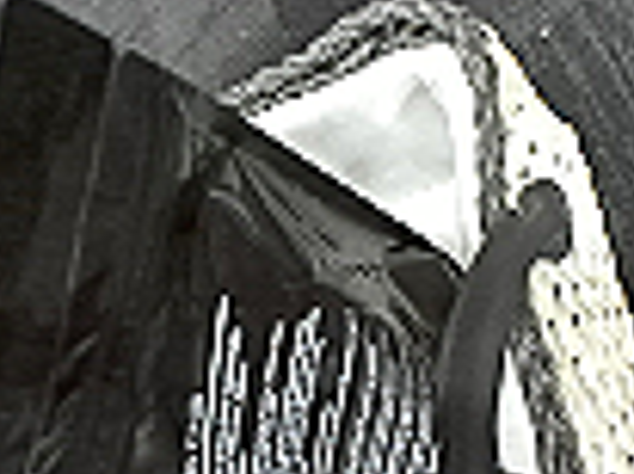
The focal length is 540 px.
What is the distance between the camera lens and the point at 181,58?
59.9 cm

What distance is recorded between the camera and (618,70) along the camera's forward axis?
0.333 metres

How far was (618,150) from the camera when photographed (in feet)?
1.096

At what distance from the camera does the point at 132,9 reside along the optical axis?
0.661 m

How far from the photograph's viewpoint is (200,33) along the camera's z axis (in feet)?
1.912

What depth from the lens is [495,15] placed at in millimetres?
385

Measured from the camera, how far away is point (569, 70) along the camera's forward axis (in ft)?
1.157

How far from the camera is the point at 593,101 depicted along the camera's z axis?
0.343 m

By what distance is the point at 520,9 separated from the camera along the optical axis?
374 millimetres

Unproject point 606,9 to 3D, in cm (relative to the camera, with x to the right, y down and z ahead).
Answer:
(19.3, -15.2, 33.7)

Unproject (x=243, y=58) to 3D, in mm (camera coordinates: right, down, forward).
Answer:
(-71, -175, 540)
